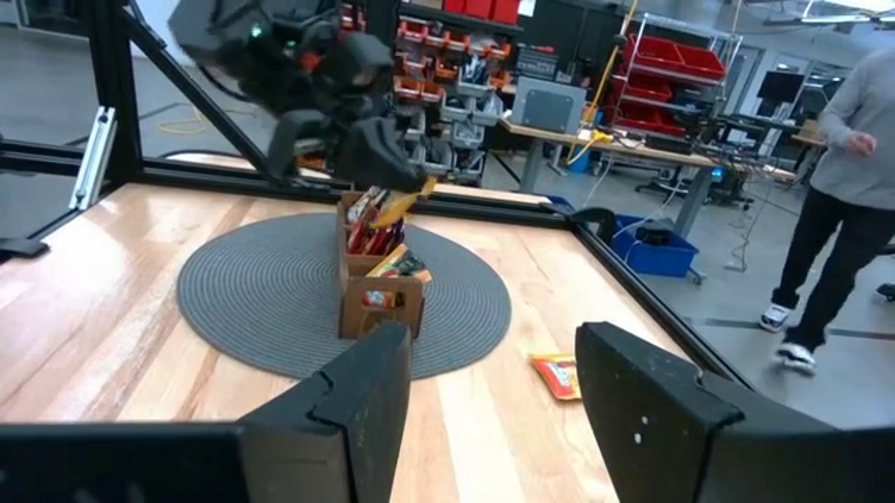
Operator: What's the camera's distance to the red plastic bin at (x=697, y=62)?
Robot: 3439 millimeters.
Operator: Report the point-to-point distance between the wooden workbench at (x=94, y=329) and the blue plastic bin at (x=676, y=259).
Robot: 2654 millimeters.
